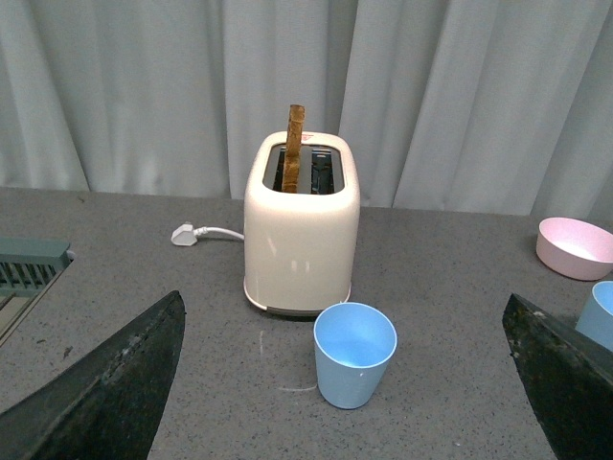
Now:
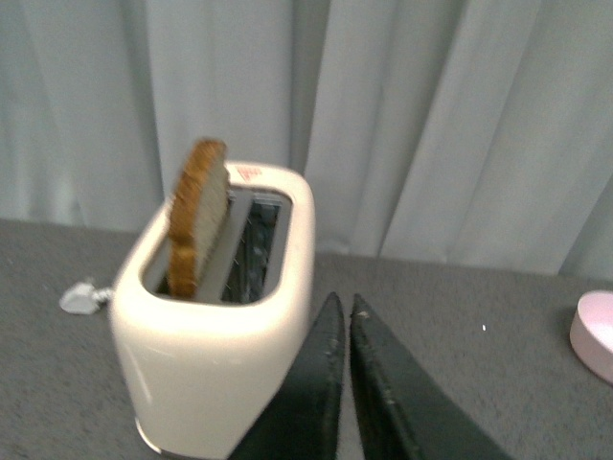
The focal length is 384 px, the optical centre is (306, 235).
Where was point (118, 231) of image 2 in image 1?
[192, 197]
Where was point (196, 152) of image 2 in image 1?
[294, 109]
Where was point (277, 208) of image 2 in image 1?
[328, 155]
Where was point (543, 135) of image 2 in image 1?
[507, 105]
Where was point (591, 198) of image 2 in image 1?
[547, 152]
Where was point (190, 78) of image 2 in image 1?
[254, 76]
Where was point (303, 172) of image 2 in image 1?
hidden
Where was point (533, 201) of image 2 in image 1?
[505, 156]
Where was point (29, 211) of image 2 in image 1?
[122, 187]
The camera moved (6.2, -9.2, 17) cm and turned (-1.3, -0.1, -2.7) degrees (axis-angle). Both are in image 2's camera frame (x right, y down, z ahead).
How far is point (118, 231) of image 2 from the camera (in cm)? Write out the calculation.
Match in image 1: (192, 197)
Lens distortion: small
Without the rotation = (192, 197) rotated by (1.3, 0.1, 2.7) degrees = (195, 183)
Parallax in x = 195 − 118 = 77 px
Pixels from centre = 195 − 306 = -111 px
Depth = (focal length × move right − pixels from centre × move ahead) ÷ parallax = (384 × 6.2 − (-111) × 17) ÷ 77 = (2380.8 − (-1887)) ÷ 77 = 4267.8 ÷ 77 = 55.4 cm
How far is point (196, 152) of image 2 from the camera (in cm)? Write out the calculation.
Match in image 1: (294, 109)
Lens distortion: small
Without the rotation = (294, 109) rotated by (1.3, 0.1, 2.7) degrees = (301, 99)
Parallax in x = 301 − 196 = 105 px
Pixels from centre = 301 − 306 = -5 px
Depth = (focal length × move right − pixels from centre × move ahead) ÷ parallax = (384 × 6.2 − (-5) × 17) ÷ 105 = (2380.8 − (-85)) ÷ 105 = 2465.8 ÷ 105 = 23.5 cm
